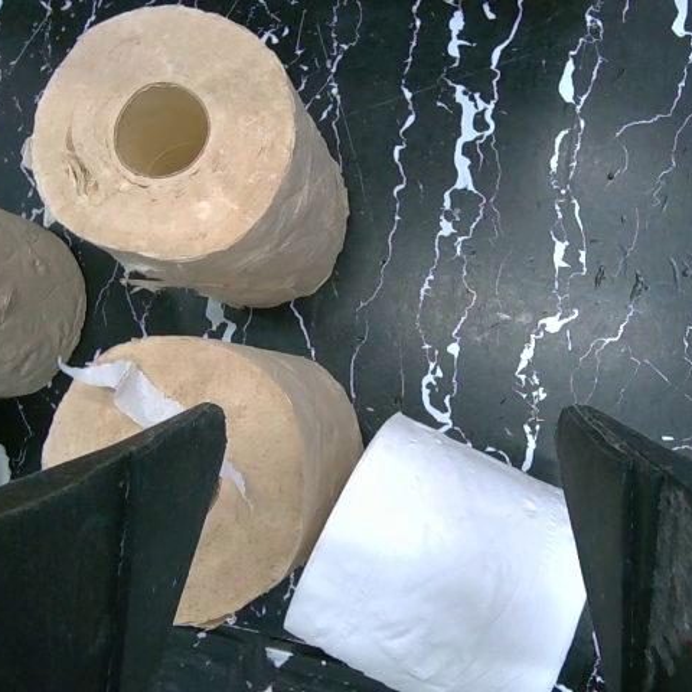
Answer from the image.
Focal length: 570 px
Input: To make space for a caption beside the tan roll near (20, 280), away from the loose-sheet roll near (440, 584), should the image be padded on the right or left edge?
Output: left
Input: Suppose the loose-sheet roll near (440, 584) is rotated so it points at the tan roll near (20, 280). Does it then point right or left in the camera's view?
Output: left
